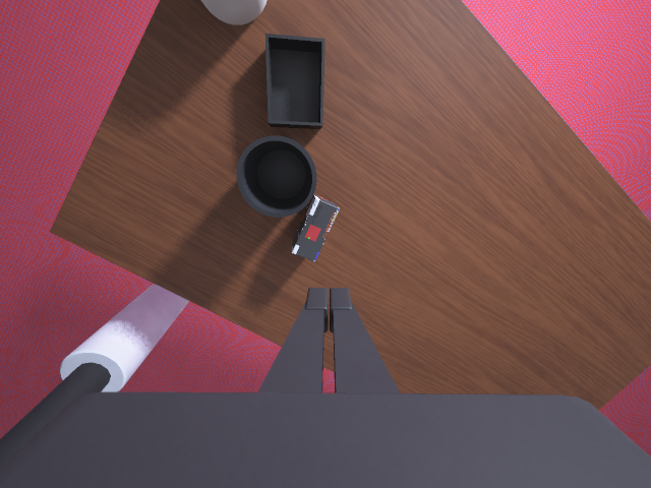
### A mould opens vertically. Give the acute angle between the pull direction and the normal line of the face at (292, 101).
Approximately 0 deg.

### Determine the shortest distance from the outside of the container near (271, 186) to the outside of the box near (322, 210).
Approximately 0.4 inches.

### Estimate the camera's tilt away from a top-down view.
Approximately 19 deg.

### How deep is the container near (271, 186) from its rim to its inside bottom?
Approximately 3.5 inches.

